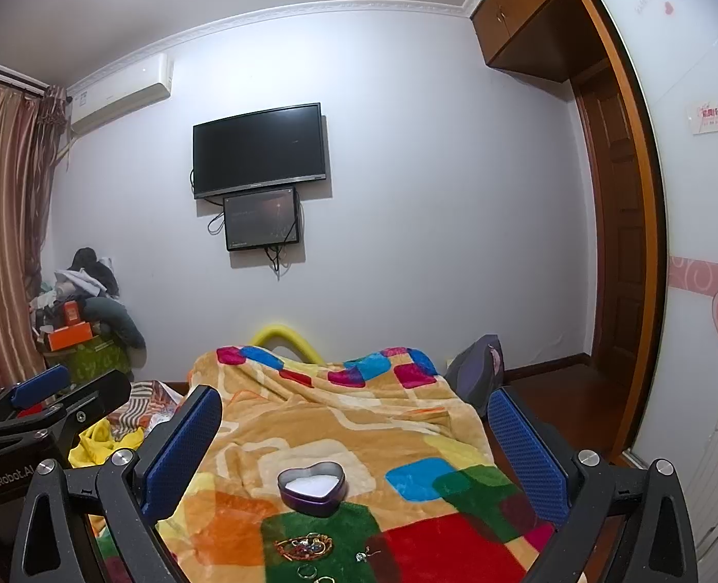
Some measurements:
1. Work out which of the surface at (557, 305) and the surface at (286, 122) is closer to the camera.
surface at (286, 122)
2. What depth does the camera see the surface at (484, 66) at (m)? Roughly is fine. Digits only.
1.5
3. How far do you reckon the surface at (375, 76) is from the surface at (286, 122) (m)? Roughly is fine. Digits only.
0.6
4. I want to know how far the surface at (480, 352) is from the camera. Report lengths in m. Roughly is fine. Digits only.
1.6
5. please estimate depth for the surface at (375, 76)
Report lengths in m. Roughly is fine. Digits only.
1.5
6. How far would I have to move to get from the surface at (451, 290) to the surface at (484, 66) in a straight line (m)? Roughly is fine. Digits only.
1.5
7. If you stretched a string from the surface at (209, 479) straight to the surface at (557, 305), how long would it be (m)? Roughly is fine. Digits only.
2.1
